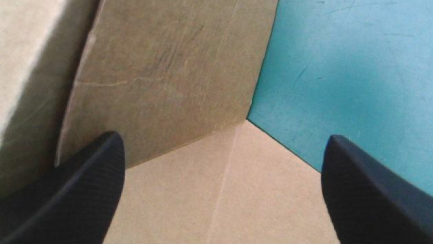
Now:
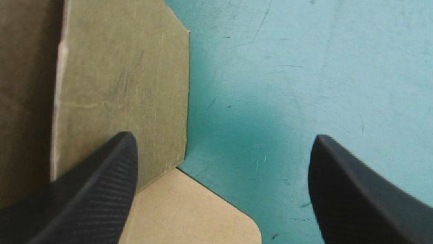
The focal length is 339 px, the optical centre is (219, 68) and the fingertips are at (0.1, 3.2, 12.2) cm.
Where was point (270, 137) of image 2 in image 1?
[365, 112]
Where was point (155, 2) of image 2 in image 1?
out of view
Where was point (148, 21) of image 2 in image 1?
out of view
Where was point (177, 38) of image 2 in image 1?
[258, 6]
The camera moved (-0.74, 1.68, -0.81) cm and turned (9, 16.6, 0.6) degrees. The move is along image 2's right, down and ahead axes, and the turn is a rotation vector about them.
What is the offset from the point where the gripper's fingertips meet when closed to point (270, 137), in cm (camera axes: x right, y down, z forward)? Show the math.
Same point in image 1: (365, 112)
Lens distortion: small
Corrected for the turn = (365, 112) rotated by (-9, -16.6, -0.6) degrees = (262, 161)
Disparity in y = 161 - 137 = 24 px
Pixels from centre = 161 - 68 = 93 px
Depth = (focal length * move down - pixels from centre * move ahead) / disparity = (339 * 1.68 - 93 * (-0.81)) / 24 = (569.52 - (-75.33)) / 24 = 644.85 / 24 = 26.9 cm
Right of the camera = (x - centre x) * depth / focal length = (270 - 219) * 26.9 / 339 = 4.0 cm
Down from the camera = (y - centre y) * depth / focal length = (137 - 68) * 26.9 / 339 = 5.5 cm
From the fingertips = (right, down, depth) - fingertips = (4.0, 5.5, 26.9) - (0.1, 3.2, 12.2) = (3.9, 2.3, 14.7) cm
Between the fingers? no
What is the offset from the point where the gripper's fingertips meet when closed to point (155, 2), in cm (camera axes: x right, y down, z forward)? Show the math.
Same point in image 1: out of view, so can't triangulate
Depth by eye: about 17.9 cm
Right of the camera = (x - centre x) * depth / focal length = (155 - 219) * 17.9 / 339 = -3.4 cm
Down from the camera = (y - centre y) * depth / focal length = (2 - 68) * 17.9 / 339 = -3.5 cm
From the fingertips = (right, down, depth) - fingertips = (-3.4, -3.5, 17.9) - (0.1, 3.2, 12.2) = (-3.5, -6.7, 5.7) cm
Between the fingers? no
